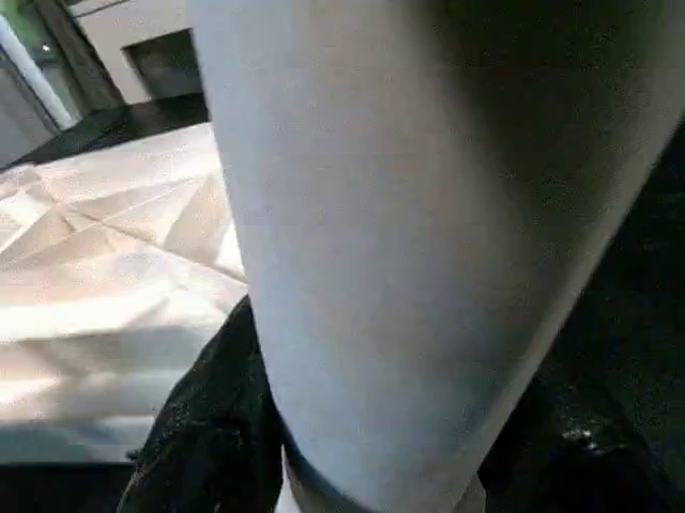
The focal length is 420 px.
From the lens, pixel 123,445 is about 10 inches away.
